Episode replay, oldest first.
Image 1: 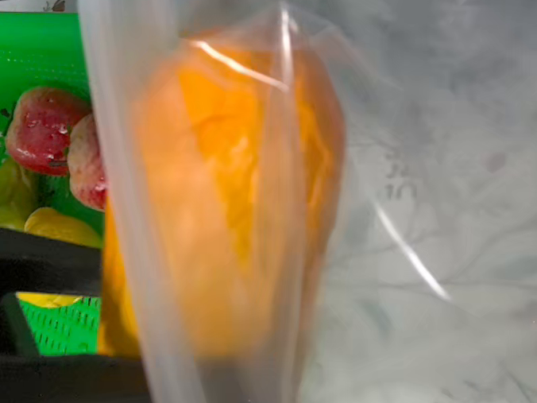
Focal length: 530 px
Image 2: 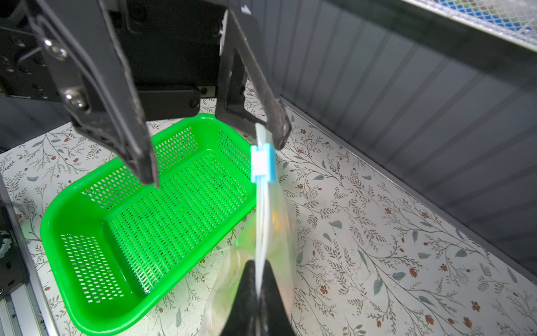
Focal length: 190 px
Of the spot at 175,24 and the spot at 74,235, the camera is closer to the spot at 175,24.
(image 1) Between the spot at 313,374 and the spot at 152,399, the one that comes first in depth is the spot at 152,399.
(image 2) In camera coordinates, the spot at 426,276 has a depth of 40 centimeters.
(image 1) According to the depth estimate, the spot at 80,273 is 14 centimeters from the camera.
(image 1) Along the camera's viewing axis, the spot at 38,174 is 40 centimeters out.
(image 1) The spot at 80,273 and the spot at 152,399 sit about 5 centimeters from each other.
